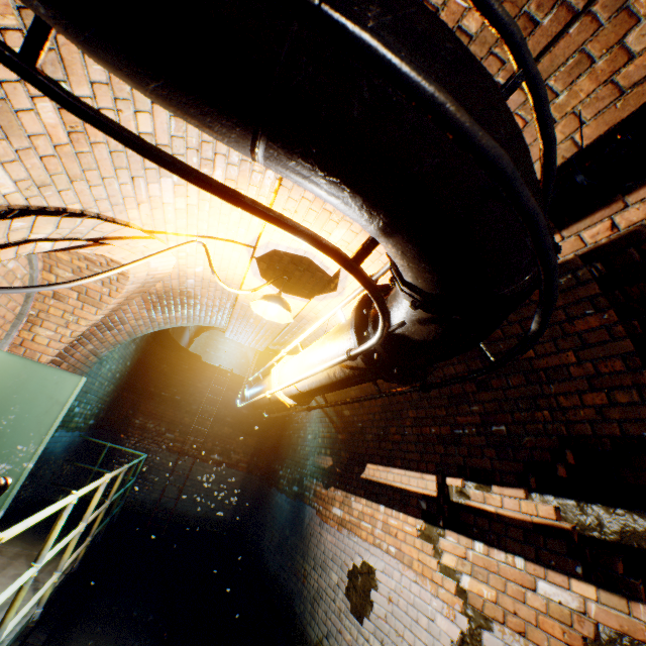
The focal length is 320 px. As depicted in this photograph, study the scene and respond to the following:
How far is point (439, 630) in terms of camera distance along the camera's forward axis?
2.73 meters

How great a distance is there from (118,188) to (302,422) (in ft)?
23.5

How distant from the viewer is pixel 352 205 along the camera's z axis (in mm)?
854

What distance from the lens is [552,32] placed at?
130 centimetres

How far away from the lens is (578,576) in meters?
2.00

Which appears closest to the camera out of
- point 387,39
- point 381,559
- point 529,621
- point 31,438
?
point 387,39

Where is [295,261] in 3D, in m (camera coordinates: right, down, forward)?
(-0.28, -0.62, 3.29)

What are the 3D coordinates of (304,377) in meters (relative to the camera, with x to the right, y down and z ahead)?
(-0.14, 0.41, 2.43)

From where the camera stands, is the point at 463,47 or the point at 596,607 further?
the point at 596,607

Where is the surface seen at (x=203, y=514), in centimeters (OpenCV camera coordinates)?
(-335, 536, 905)

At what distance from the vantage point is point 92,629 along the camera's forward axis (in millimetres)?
4766

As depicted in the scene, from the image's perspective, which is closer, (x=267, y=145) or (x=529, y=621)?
(x=267, y=145)

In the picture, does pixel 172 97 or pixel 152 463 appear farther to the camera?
pixel 152 463

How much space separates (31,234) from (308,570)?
565cm

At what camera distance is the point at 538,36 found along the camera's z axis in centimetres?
132

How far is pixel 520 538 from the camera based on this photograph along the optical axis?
2.39m

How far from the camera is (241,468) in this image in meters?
9.73

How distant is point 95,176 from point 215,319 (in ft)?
12.1

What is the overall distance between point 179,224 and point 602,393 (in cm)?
351

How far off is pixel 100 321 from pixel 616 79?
16.3ft

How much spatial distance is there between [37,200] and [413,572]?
4.47m

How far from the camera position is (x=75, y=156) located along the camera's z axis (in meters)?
2.03

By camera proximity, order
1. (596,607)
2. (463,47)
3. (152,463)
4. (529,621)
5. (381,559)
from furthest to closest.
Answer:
(152,463) > (381,559) > (529,621) > (596,607) > (463,47)
